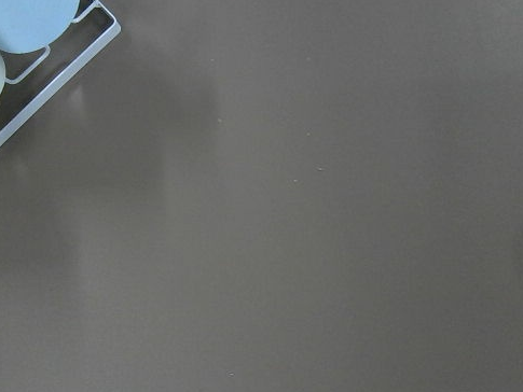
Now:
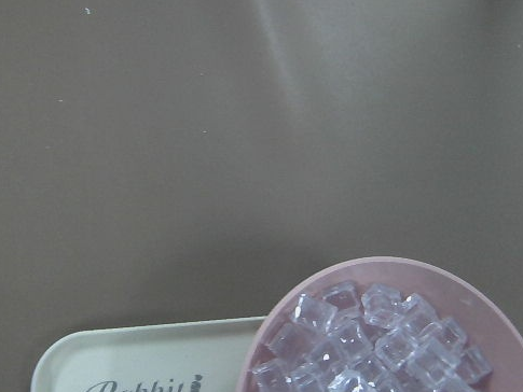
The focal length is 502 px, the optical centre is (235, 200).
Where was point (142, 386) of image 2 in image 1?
out of view
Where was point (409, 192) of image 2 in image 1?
out of view
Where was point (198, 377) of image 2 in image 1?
out of view
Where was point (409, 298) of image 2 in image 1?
out of view
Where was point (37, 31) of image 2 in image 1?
out of view
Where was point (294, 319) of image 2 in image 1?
out of view
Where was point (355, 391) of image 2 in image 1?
out of view
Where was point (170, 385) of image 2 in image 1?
out of view
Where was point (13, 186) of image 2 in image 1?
out of view
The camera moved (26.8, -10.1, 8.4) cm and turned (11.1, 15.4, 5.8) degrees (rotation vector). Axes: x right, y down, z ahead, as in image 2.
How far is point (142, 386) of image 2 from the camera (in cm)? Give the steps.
In image 1: out of view, so can't triangulate
Depth: about 36.2 cm
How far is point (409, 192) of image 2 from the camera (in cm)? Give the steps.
In image 1: out of view, so can't triangulate
Depth: about 45.2 cm
